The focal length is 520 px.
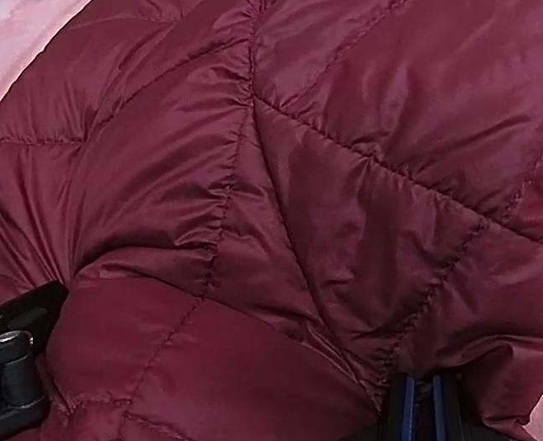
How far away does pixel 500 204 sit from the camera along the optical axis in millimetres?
93

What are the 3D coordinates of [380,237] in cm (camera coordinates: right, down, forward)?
(2.2, 0.3, 10.4)

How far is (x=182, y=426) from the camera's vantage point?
0.098m

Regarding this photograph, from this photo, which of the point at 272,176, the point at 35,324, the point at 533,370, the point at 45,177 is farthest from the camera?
the point at 45,177

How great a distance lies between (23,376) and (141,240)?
0.149ft

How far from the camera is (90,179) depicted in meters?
0.155

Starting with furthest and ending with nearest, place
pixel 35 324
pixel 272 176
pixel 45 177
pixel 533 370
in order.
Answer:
pixel 45 177
pixel 35 324
pixel 272 176
pixel 533 370

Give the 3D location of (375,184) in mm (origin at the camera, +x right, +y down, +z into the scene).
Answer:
(21, -7, 105)

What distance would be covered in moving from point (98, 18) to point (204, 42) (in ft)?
0.313

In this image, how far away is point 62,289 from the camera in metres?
0.158

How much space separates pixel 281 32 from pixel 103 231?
0.233 feet

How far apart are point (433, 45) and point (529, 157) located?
0.035 meters

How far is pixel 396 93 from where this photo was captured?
106 millimetres

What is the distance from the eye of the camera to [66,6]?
0.488 meters

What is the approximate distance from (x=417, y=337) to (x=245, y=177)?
0.054 meters

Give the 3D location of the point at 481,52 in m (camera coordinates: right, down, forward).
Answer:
(0.043, -0.037, 0.102)

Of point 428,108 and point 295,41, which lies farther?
point 295,41

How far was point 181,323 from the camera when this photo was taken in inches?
4.55

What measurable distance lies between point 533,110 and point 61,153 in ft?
0.507

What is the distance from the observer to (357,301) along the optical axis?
107 millimetres

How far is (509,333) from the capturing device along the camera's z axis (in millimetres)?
94

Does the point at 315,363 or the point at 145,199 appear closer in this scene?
the point at 315,363
